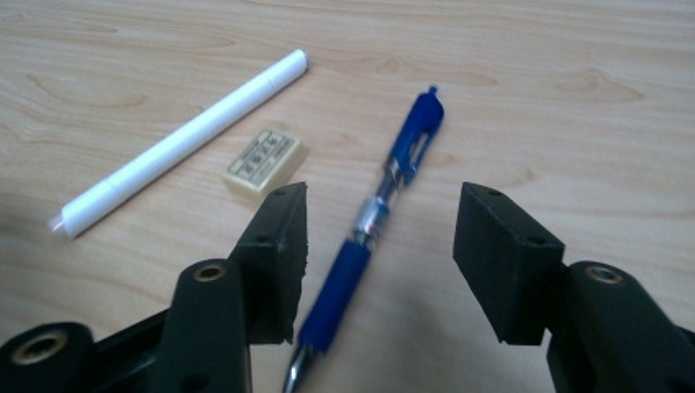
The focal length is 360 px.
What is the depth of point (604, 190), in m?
0.14
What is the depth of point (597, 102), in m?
0.17
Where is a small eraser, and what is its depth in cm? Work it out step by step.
Location: (261, 169)
Opposite edges: (240, 192), (291, 136)
Size in the image = sqrt((291 - 240)^2 + (192 - 136)^2) = 76 px
Real size ≈ 3.3 cm
Depth = focal length * real size / size in the image = 360 * 3.3 / 76 = 15.6 cm
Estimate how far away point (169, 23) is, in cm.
25.3
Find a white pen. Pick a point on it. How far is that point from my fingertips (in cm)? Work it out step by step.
Where the fingertips would meet: pixel (375, 216), depth ≈ 11.2 cm
White pen: pixel (90, 207), depth ≈ 15.2 cm
Forward = object depth - fingertip depth = 15.2 - 11.2 = 4.0 cm
Right of the fingertips ≈ -11.9 cm
Down from the fingertips ≈ -0.2 cm
Straight-line distance = sqrt(forward^2 + right^2 + down^2) = sqrt(4.0^2 + (-11.9)^2 + (-0.2)^2) = 12.6 cm
